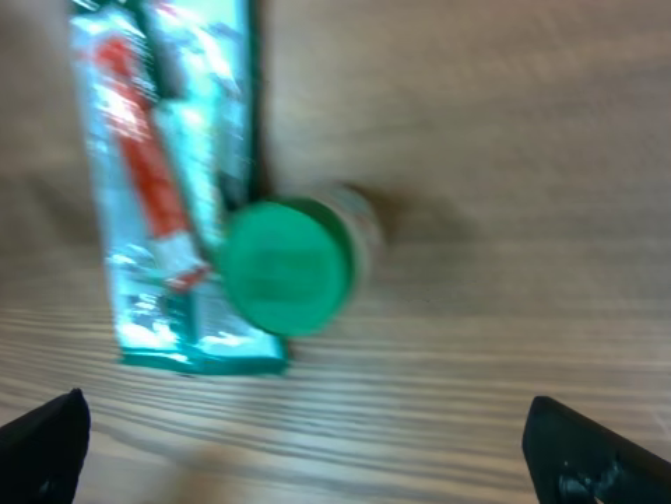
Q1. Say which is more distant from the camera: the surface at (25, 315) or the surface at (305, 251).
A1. It's the surface at (25, 315).

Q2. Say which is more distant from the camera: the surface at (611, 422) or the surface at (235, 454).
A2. It's the surface at (235, 454).

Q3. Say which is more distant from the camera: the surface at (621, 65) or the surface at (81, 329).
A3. It's the surface at (81, 329).

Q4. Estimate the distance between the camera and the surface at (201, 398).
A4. 36.1 cm or so.

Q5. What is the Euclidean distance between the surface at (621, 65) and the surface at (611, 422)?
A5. Somewhere around 19.3 cm.

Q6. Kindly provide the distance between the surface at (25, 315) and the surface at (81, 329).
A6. Roughly 7.0 cm in a straight line.

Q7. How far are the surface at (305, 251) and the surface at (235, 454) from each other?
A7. Roughly 24.0 cm in a straight line.

